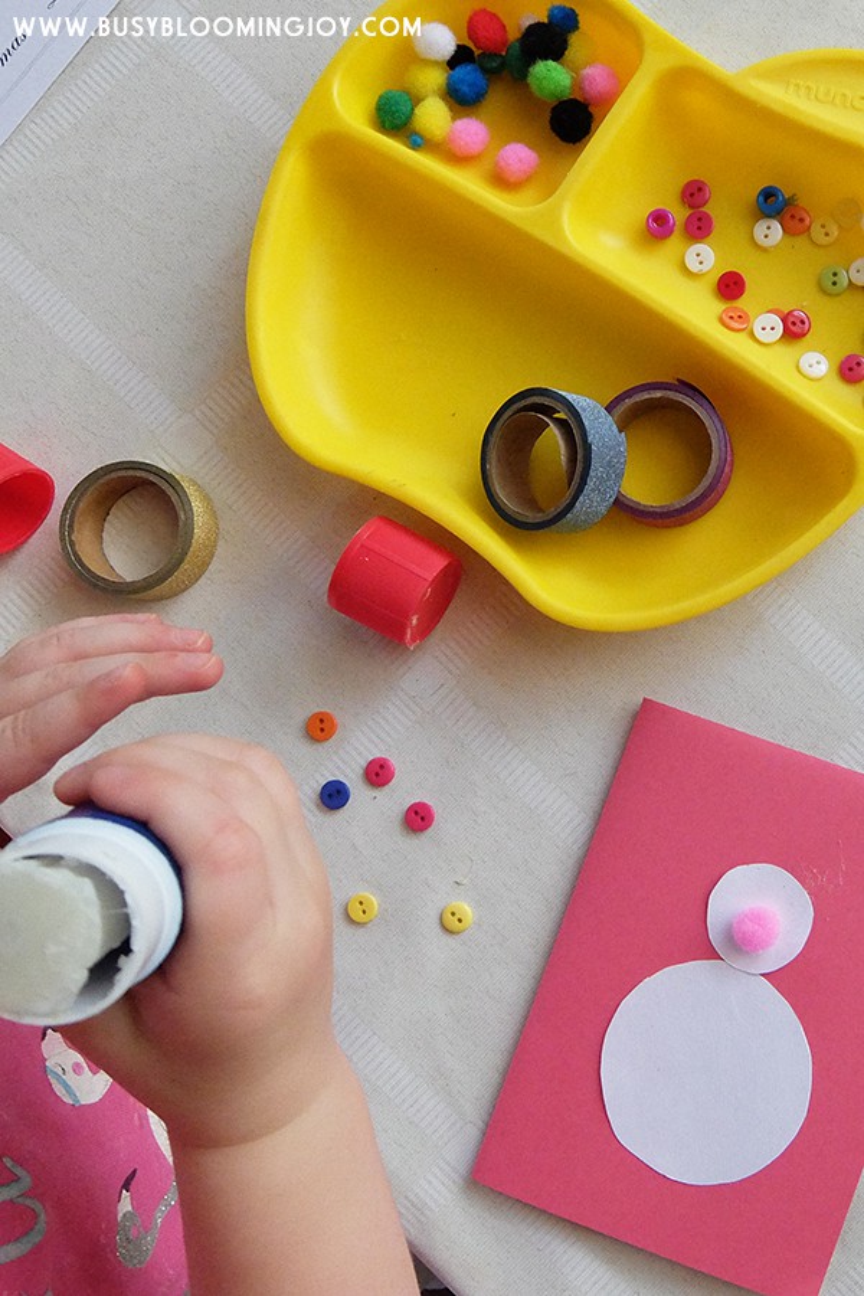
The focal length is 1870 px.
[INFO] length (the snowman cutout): 94 millimetres
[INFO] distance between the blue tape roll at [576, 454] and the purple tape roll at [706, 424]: 42 millimetres
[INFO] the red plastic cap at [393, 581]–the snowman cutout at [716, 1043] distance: 162 millimetres
